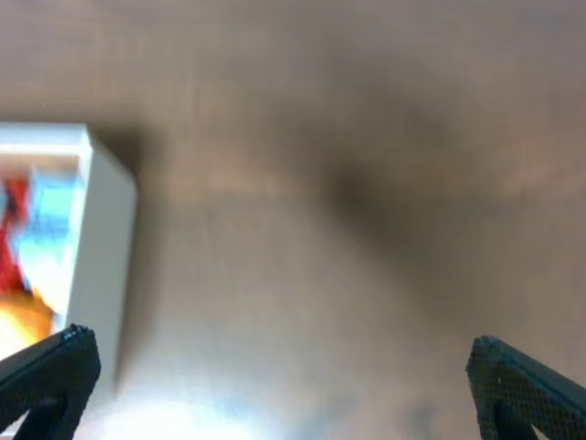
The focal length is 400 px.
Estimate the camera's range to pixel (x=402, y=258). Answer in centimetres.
The depth is 36.4 centimetres.
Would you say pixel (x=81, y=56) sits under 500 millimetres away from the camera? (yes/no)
yes
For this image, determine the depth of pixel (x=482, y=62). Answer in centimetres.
42.4 centimetres or so.
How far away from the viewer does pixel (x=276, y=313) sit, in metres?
I'd say 0.347 metres.
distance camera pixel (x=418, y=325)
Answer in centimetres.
It's about 34.8 centimetres away.
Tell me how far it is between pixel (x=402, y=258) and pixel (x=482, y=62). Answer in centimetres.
Around 23.4 centimetres, point to point.
